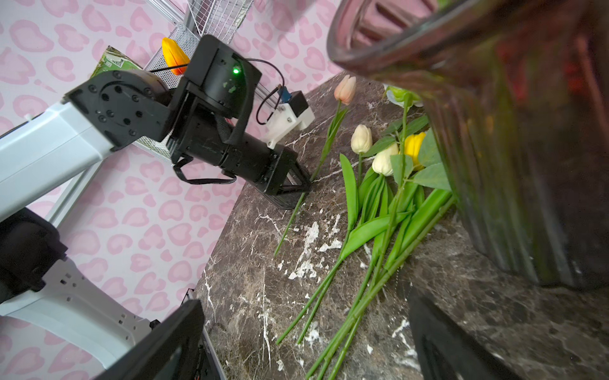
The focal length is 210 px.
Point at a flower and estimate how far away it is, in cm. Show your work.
Pixel: (381, 164)
Edges: (380, 173), (389, 146)
Apparent span = sqrt((389 - 380)^2 + (173 - 146)^2) = 28 px
Real span ≈ 3.7 cm
Distance from the camera = focal length * real span / apparent span = 210 * 3.7 / 28 = 27.8 cm
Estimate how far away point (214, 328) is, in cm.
49.0
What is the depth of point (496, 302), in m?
0.174
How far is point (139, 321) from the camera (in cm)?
37.4
